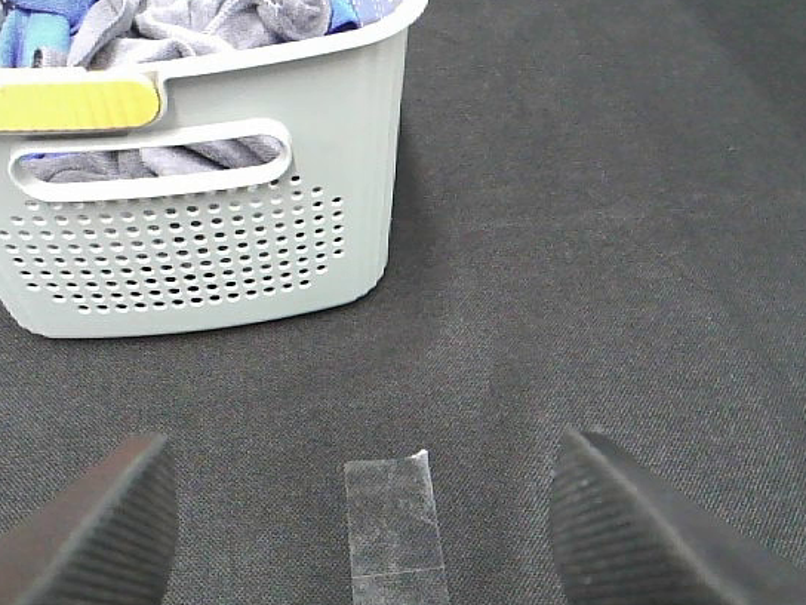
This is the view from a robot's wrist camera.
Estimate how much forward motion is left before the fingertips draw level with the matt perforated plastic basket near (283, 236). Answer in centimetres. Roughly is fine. 26 centimetres.
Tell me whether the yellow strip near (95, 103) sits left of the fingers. Yes.
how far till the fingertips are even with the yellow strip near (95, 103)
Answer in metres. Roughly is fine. 0.20 metres.
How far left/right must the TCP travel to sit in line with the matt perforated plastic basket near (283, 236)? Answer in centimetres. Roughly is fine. Left by 4 centimetres.
